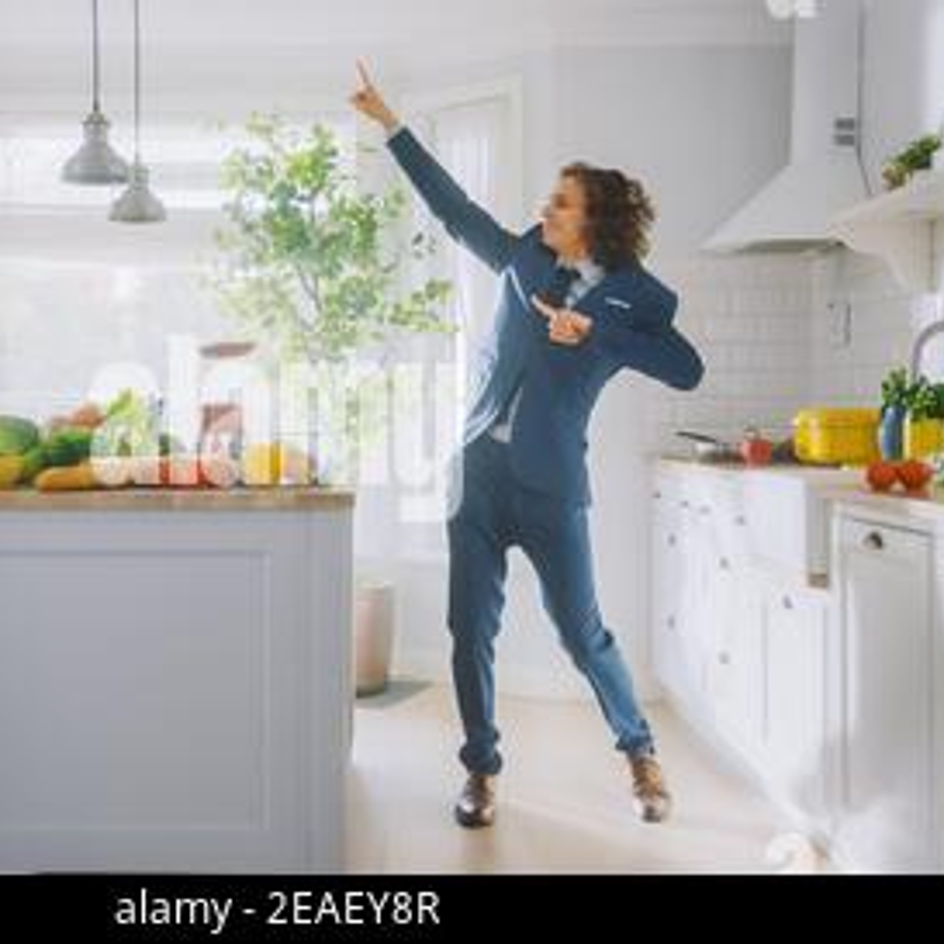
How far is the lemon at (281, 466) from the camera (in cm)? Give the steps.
Opposite edges: (240, 468), (312, 465)
Real size ≈ 14.6 cm
Apparent size = sqrt((312 - 240)^2 + (468 - 465)^2) = 72 px
Focal length ≈ 1380 px
Distance from the camera = focal length * real size / apparent size = 1380 * 14.6 / 72 = 279.8 cm
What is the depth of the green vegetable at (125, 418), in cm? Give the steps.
Opposite edges: (90, 444), (161, 444)
Real size ≈ 14.4 cm
Apparent size = 161 - 90 = 71 px
Distance from the camera = focal length * real size / apparent size = 1380 * 14.4 / 71 = 279.9 cm
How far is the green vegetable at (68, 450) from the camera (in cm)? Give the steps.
Opposite edges: (37, 448), (91, 448)
Real size ≈ 10.8 cm
Apparent size = 91 - 37 = 54 px
Distance from the camera = focal length * real size / apparent size = 1380 * 10.8 / 54 = 276.0 cm
